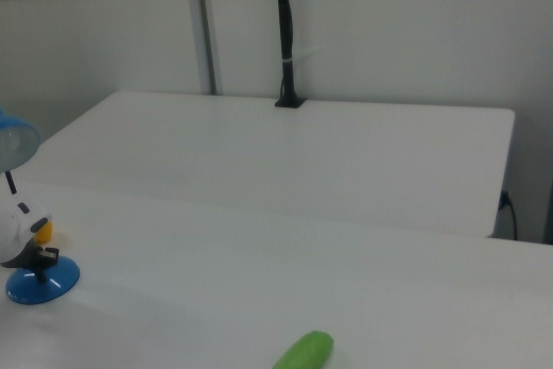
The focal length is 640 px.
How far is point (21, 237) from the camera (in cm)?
101.4
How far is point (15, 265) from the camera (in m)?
1.072
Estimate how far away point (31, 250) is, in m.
1.080
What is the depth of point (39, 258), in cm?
111.5
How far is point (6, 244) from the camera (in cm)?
99.0
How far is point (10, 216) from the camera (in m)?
0.987
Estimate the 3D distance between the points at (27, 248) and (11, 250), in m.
0.054
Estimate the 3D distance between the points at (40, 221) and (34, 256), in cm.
9.2
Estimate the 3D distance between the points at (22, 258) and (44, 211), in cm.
9.6
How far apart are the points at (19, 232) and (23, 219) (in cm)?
2.3
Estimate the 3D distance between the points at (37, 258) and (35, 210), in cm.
11.7
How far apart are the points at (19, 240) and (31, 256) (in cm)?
7.6
